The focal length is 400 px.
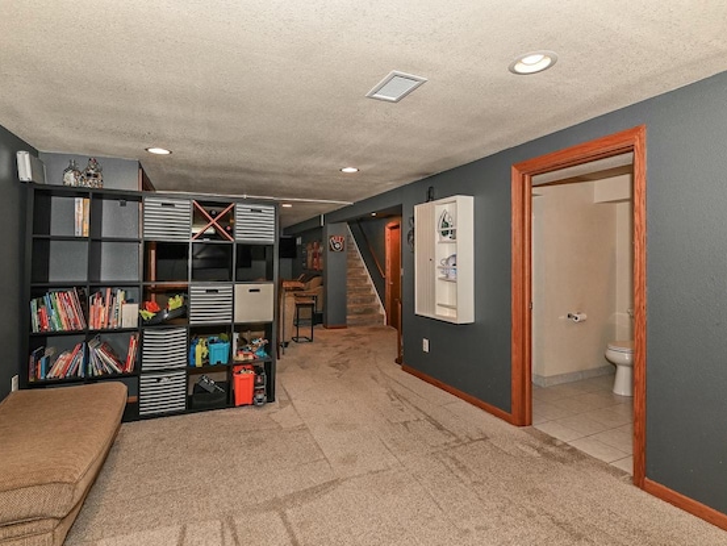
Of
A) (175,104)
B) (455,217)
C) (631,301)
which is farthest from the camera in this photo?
(631,301)

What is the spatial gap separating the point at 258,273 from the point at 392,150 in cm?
409

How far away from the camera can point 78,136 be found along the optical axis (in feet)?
9.65

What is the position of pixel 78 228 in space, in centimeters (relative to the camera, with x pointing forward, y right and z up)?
(331, -236, 37)

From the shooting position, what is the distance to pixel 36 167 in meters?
3.10

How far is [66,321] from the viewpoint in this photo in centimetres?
320

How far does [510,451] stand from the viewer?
9.18ft

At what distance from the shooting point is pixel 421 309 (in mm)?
4242

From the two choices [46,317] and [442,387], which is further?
[442,387]

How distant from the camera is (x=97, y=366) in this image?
3294mm

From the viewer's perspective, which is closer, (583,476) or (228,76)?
(228,76)

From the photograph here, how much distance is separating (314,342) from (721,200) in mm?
5463

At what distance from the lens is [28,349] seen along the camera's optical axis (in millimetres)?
3051

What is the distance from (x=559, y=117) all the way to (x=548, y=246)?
6.83ft

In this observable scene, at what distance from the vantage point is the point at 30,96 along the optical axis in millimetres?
2243

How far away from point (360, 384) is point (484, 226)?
6.81 feet

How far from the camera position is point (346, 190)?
5.27 m

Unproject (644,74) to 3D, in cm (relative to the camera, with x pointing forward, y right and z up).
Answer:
(200, 137, 97)

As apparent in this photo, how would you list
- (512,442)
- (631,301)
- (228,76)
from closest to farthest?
(228,76)
(512,442)
(631,301)

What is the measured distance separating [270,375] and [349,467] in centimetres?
156

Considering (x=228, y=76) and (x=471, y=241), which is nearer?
(x=228, y=76)

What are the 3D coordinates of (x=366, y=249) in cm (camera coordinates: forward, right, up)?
(912, 5, 53)

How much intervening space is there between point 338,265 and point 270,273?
3995 mm
